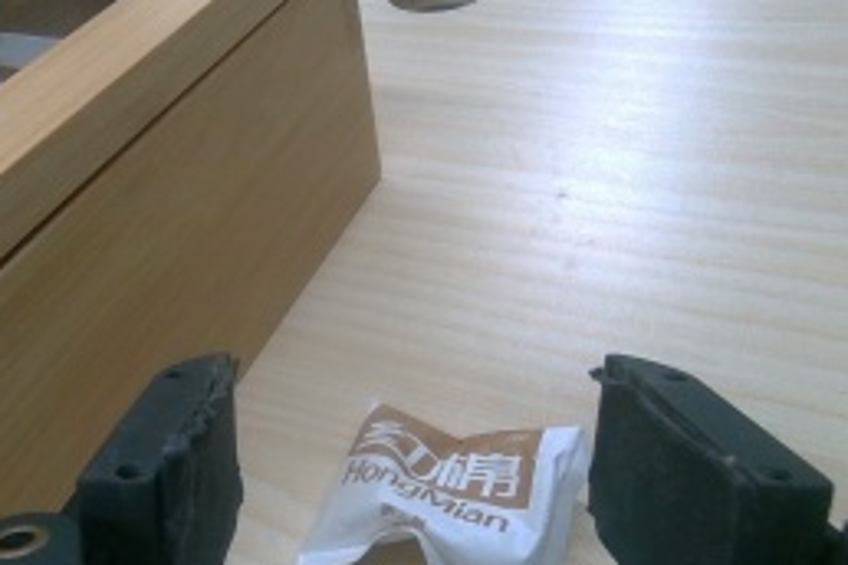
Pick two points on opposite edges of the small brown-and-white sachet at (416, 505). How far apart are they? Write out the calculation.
Physical span: about 4.6 cm
Endpoints: (336, 485), (565, 542)
Span in the image = sqrt((565 - 336)^2 + (542 - 485)^2) = 236 px
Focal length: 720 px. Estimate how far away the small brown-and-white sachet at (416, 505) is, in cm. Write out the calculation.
Distance = focal length * physical span / span in the image = 720 * 4.6 / 236 = 14.0 cm
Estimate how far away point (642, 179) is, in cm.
22.6
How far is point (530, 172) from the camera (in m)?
0.235
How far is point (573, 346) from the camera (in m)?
0.186
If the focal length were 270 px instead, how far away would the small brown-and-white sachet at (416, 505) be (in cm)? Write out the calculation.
Distance = focal length * physical span / span in the image = 270 * 4.6 / 236 = 5.3 cm
